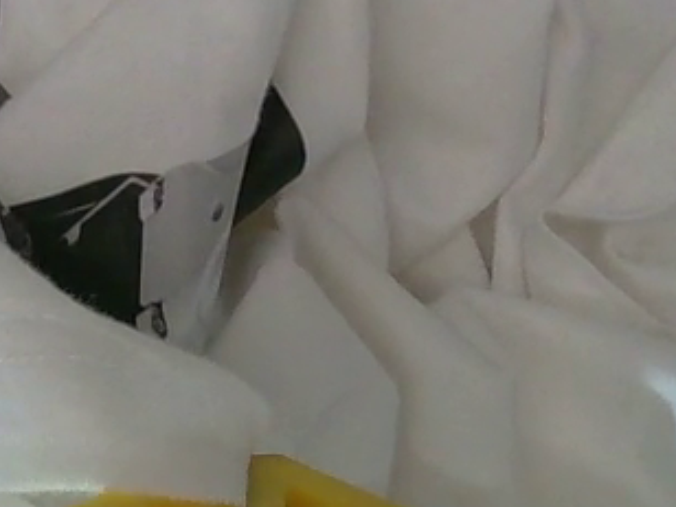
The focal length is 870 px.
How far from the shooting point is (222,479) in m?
0.083

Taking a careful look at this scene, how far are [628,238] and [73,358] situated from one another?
0.461 ft

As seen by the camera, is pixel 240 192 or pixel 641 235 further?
pixel 641 235

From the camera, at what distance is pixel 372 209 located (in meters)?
0.193

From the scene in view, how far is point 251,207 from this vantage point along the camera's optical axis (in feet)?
0.593

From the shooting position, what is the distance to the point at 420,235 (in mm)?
212

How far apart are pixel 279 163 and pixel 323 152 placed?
1.1cm

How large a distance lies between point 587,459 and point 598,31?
9.4 cm

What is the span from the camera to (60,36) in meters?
0.183

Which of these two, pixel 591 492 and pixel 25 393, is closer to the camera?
pixel 25 393

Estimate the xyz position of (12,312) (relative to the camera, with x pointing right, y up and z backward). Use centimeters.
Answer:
(-3.9, -0.7, -9.9)

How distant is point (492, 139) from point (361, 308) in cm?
5.1

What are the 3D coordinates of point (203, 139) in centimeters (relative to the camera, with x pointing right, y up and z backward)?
(-2.5, 2.1, -15.6)

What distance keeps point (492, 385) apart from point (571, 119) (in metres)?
0.063

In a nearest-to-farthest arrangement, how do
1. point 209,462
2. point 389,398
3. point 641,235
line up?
point 209,462 → point 389,398 → point 641,235

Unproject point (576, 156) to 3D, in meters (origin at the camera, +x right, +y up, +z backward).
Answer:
(0.053, 0.022, -0.202)

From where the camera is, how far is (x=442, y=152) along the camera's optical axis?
203mm

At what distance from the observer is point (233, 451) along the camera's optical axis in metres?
0.087

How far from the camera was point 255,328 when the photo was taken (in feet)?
0.560

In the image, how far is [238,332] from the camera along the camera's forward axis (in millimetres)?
170

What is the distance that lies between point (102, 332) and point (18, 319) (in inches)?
0.40

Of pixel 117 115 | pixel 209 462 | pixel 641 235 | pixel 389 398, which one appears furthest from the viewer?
pixel 641 235

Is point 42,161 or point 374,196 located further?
point 374,196
